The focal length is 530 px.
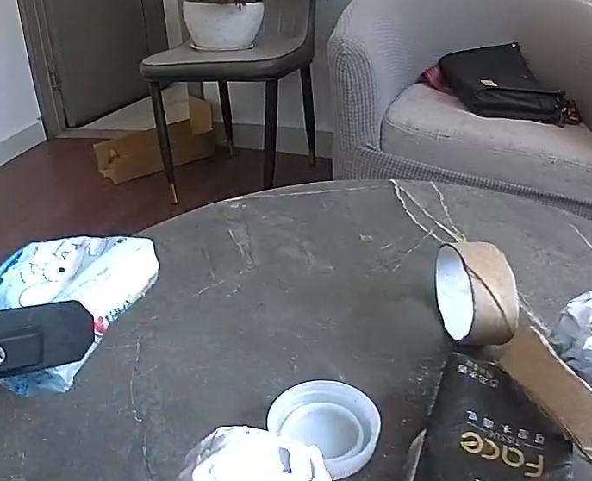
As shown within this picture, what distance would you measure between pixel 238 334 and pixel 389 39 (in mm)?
965

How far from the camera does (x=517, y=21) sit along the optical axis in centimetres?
125.9

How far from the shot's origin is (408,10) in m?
1.209

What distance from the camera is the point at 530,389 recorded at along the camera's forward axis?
0.166 meters

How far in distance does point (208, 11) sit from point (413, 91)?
0.564 m

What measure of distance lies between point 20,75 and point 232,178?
3.926 ft

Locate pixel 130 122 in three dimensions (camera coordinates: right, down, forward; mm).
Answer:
(-733, -562, 2308)

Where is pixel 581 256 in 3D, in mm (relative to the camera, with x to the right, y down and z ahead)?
(182, 1, 304)

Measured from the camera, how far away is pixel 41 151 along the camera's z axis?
83.75 inches

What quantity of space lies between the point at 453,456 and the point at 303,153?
171.8cm

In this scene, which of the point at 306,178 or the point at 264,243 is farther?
the point at 306,178

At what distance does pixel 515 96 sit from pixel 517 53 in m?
0.276

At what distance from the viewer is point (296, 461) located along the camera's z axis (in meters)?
0.090

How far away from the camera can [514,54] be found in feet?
4.157

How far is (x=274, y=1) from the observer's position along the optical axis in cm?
147.0

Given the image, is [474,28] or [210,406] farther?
[474,28]

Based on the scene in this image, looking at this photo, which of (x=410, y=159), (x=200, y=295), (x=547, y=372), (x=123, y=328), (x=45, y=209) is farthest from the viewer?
(x=45, y=209)

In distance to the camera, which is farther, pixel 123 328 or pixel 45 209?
pixel 45 209

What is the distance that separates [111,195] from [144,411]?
60.53 inches

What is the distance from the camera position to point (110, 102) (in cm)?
253.0

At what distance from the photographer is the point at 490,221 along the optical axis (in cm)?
33.4

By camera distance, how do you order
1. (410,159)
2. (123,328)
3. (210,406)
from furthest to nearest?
(410,159)
(123,328)
(210,406)

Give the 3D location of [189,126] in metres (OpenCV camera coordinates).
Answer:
(-0.372, -0.421, 1.856)
